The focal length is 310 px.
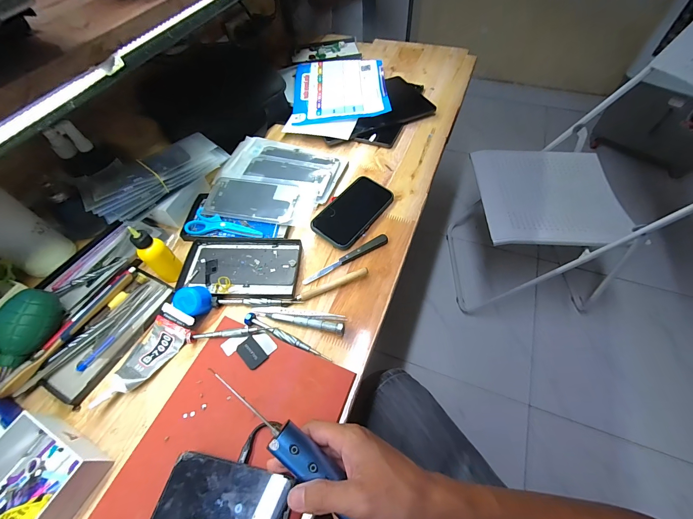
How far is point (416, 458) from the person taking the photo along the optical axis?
461mm

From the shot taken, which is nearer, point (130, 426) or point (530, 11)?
point (130, 426)

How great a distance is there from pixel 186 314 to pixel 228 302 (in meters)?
0.056

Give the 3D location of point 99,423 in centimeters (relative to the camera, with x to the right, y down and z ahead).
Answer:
(-29.4, 19.6, 36.5)

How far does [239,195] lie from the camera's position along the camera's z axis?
20.83 inches

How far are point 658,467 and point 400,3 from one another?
6.766ft

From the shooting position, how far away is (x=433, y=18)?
1.764m

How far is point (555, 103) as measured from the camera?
1.530 meters

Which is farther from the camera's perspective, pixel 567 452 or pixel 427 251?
pixel 427 251

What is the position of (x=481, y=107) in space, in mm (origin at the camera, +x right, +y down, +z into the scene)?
(773, -871, 1760)

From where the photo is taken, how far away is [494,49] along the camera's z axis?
166.1 cm

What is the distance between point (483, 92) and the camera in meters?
1.744

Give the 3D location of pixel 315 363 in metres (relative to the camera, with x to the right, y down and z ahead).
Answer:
(-0.039, 0.130, 0.383)

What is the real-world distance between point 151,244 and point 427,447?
0.497m

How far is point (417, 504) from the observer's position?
24.7cm

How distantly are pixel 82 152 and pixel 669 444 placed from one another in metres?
1.560

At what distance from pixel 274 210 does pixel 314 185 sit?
8.5 cm

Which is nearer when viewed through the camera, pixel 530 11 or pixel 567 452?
pixel 567 452

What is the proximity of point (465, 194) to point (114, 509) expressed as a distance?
4.831ft

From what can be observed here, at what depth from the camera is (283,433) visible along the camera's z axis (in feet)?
0.898

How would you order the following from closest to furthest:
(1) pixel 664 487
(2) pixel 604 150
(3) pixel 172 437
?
(3) pixel 172 437
(1) pixel 664 487
(2) pixel 604 150

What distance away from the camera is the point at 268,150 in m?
0.594

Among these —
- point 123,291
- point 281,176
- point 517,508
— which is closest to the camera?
point 517,508
